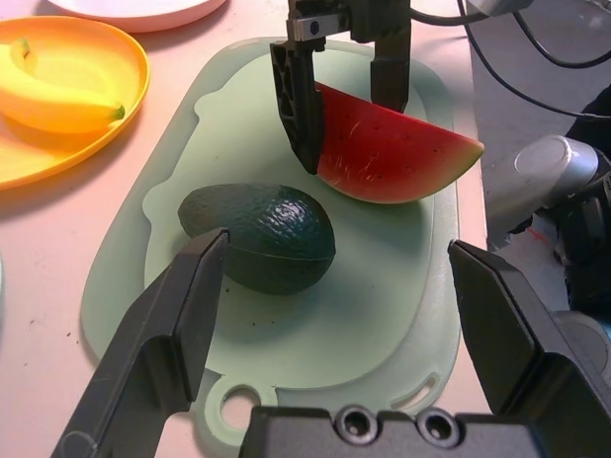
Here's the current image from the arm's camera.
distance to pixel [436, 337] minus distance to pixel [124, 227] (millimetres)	-35
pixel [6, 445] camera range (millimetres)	181
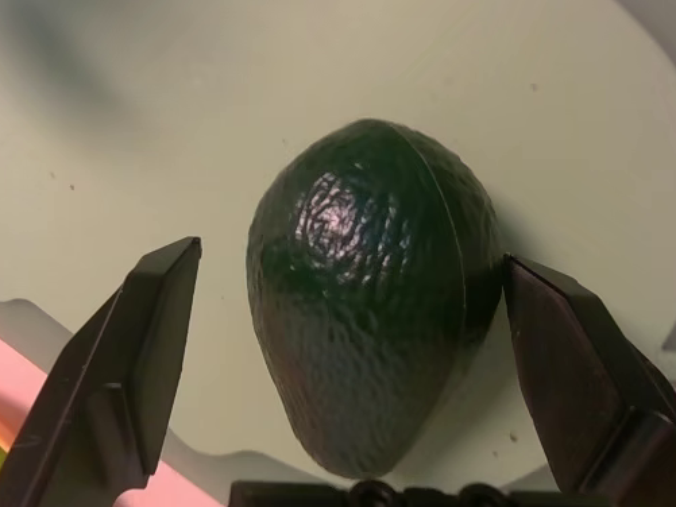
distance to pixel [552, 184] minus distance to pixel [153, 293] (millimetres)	45
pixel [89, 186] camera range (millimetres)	178
